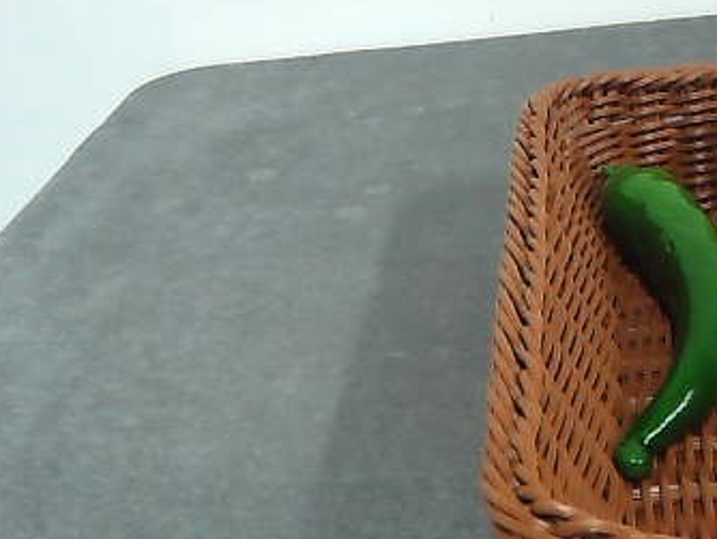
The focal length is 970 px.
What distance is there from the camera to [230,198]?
531mm

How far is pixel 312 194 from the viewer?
519 mm

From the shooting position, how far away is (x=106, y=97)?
77.2cm

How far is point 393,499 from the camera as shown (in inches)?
11.92

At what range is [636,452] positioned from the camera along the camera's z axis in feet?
0.916

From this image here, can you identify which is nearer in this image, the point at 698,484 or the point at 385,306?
the point at 698,484

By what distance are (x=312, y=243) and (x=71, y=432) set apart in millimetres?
158

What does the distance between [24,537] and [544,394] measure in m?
0.177

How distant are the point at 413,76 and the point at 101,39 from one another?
0.245m

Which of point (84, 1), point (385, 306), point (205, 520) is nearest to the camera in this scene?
point (205, 520)

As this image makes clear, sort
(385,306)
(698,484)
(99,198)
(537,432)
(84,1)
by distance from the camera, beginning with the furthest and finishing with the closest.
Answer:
(84,1)
(99,198)
(385,306)
(698,484)
(537,432)

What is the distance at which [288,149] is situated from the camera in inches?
23.12

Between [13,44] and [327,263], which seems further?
[13,44]

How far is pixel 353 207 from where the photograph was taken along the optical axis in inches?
19.64

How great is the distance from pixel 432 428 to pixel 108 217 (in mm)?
267

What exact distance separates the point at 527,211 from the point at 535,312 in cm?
6.8

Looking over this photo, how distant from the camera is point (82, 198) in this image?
56.3cm

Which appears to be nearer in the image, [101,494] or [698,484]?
[698,484]

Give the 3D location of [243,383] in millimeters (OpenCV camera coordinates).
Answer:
(-44, 44, 372)

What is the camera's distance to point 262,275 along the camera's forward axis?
44.7 cm

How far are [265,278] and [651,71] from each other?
0.189 metres

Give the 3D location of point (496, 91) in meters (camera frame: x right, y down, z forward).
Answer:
(0.087, -0.112, 0.632)

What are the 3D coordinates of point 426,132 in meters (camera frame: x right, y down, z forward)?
(0.039, -0.080, 0.581)
